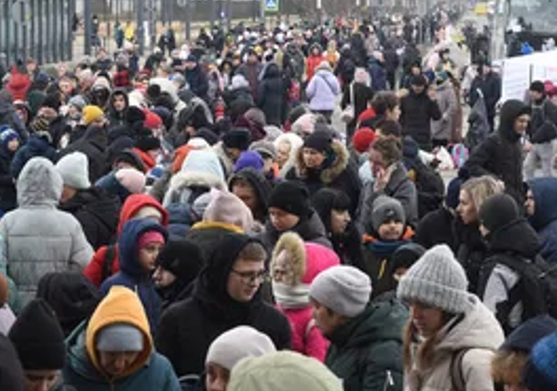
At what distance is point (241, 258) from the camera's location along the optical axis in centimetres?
760

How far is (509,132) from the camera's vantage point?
15350mm

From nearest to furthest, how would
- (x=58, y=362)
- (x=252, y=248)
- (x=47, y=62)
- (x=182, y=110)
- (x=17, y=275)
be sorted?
1. (x=58, y=362)
2. (x=252, y=248)
3. (x=17, y=275)
4. (x=182, y=110)
5. (x=47, y=62)

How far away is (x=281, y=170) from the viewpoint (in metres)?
14.4

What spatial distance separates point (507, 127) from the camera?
15357mm

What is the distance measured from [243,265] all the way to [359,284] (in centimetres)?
60

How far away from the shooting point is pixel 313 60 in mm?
45147

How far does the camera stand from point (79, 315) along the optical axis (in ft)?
25.6

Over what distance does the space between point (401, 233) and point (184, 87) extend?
16.1 m

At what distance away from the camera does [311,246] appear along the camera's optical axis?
956 centimetres

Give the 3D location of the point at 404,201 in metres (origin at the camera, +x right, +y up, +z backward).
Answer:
(0.84, -0.04, -12.85)

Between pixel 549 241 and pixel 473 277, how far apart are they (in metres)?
0.53

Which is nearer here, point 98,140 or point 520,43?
point 98,140

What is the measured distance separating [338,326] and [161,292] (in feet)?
5.14

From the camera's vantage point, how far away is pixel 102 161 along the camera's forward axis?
1533 cm

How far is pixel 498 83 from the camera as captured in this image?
34.6 m

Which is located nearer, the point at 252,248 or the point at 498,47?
the point at 252,248

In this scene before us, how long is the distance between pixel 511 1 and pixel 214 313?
57.6 metres

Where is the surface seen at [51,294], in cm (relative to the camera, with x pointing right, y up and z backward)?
(-94, -41, -782)

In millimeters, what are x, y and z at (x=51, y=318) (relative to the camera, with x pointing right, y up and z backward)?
(-704, -380, -5848)

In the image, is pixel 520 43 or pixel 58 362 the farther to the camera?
pixel 520 43

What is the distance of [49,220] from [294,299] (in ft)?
6.43

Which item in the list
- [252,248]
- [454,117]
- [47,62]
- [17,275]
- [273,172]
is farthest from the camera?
[47,62]
